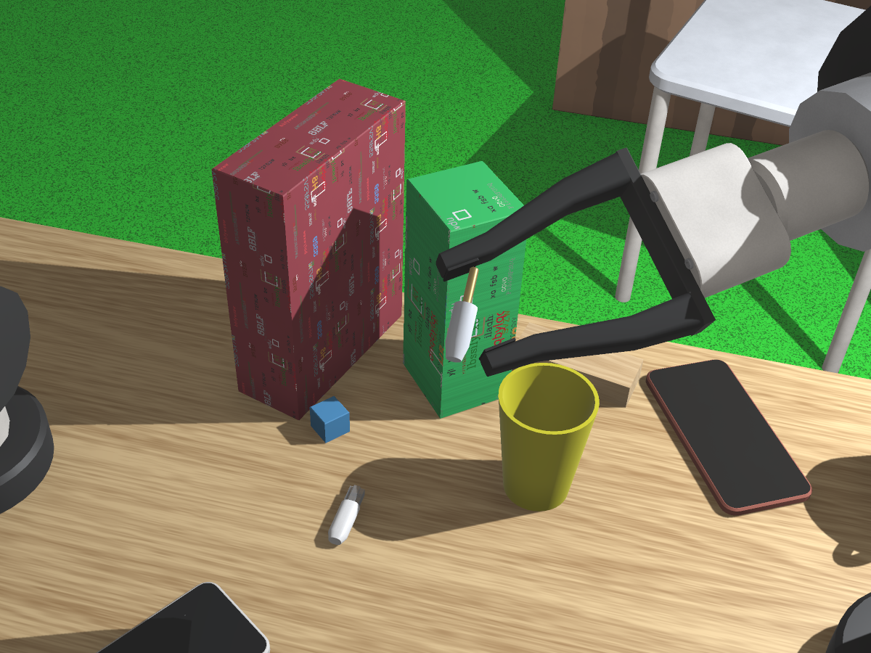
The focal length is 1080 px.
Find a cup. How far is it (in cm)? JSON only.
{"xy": [538, 452], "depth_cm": 76.8}
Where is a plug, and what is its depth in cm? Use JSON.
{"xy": [461, 321], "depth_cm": 45.4}
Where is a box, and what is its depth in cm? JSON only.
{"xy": [430, 300], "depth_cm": 83.7}
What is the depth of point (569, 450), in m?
0.771
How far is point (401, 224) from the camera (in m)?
0.916
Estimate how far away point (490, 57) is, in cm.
266.7
